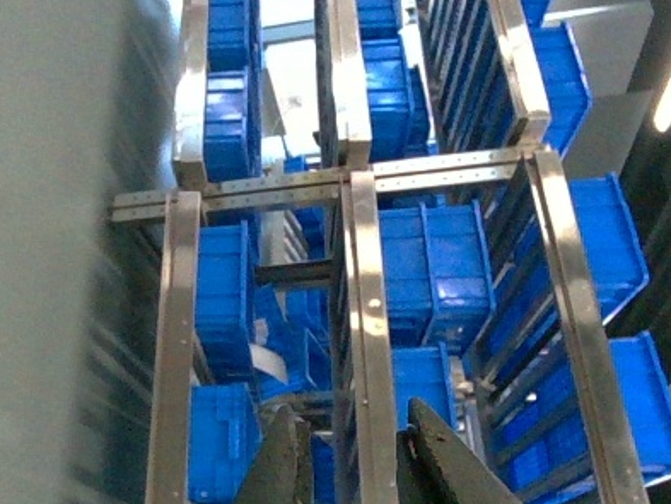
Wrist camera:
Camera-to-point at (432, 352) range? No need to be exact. 1.8 m
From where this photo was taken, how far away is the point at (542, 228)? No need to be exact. 2.0 m
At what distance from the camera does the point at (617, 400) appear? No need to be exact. 1.7 m
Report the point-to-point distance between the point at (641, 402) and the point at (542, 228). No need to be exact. 0.5 m
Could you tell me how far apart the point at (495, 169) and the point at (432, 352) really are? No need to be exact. 0.6 m
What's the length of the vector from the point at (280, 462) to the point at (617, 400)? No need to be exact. 1.8 m
